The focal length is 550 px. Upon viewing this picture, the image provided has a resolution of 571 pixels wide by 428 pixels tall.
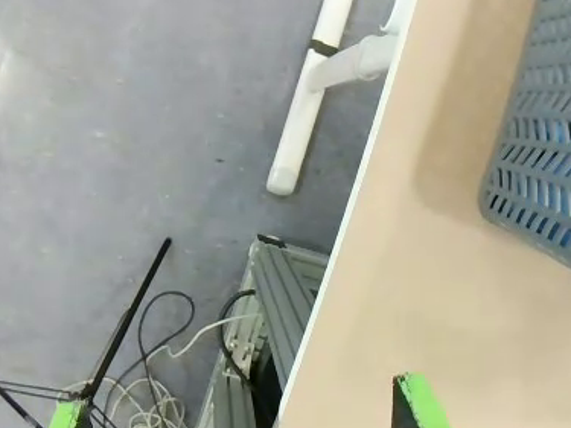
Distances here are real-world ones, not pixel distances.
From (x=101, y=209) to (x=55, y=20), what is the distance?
43.6 cm

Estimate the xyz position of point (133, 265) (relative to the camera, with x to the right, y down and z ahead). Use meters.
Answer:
(-0.344, 0.116, 1.207)

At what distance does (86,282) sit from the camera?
1.198 metres

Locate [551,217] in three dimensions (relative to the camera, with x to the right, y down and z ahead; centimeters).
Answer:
(13.6, 0.1, 25.8)

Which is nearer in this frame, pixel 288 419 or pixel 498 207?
pixel 498 207

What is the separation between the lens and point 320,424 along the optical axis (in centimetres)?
37.1

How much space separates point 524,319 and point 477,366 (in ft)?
0.163

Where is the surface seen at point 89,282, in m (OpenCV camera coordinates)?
(-0.449, 0.155, 1.199)

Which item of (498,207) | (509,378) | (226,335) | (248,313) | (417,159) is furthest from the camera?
(226,335)

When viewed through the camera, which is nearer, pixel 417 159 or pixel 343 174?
pixel 417 159

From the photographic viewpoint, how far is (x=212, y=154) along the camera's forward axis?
3.897ft

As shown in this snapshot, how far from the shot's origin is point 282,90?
1.183 metres

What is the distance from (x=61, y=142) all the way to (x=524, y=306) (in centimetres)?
103.4

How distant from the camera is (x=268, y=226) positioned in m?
1.237

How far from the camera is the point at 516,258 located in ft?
1.207

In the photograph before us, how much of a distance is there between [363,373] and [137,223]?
911mm

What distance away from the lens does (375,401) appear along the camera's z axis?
37.4 cm

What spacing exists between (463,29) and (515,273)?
0.565 feet

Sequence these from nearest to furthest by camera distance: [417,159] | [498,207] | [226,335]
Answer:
[498,207], [417,159], [226,335]

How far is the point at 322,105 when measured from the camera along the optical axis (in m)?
1.204

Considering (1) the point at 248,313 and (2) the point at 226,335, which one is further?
(2) the point at 226,335

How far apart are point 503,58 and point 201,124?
89.8cm

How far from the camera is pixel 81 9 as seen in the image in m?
1.087
